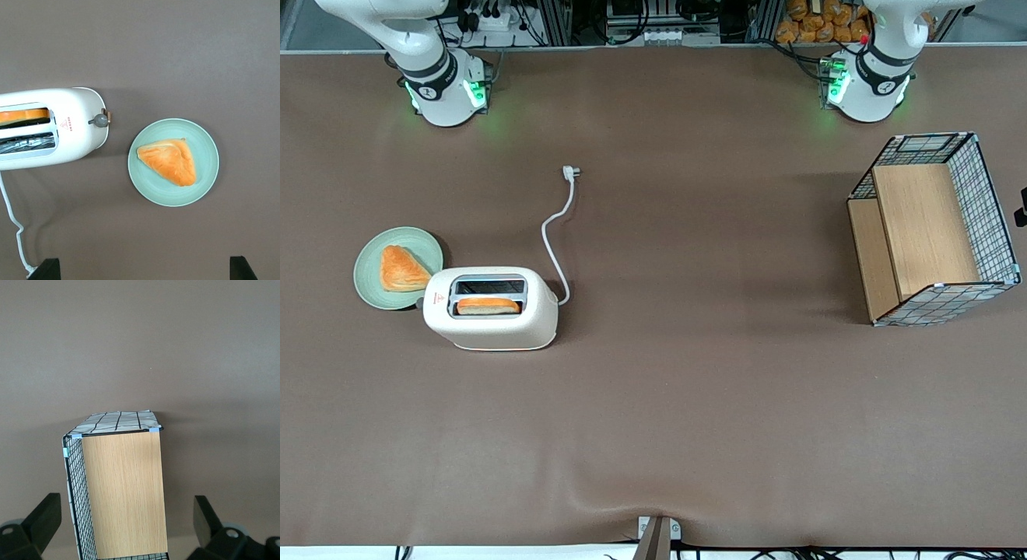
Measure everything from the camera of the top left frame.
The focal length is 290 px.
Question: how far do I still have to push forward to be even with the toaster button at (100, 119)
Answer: 35.6cm.

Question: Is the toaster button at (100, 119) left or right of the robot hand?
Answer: Left.

